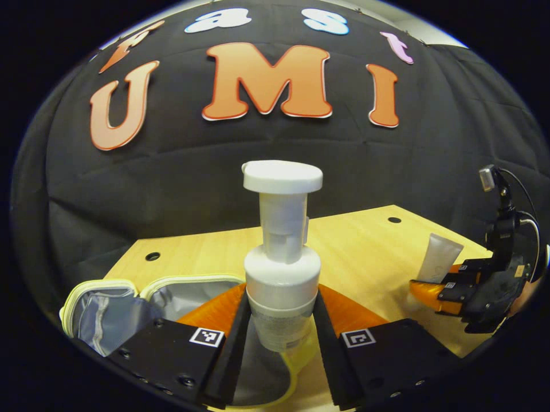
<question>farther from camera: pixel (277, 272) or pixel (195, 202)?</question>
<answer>pixel (195, 202)</answer>
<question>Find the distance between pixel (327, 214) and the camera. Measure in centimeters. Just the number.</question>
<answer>67.1</answer>
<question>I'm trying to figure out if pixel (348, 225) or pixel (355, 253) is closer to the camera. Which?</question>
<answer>pixel (355, 253)</answer>
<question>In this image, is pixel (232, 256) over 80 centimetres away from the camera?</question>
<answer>no</answer>
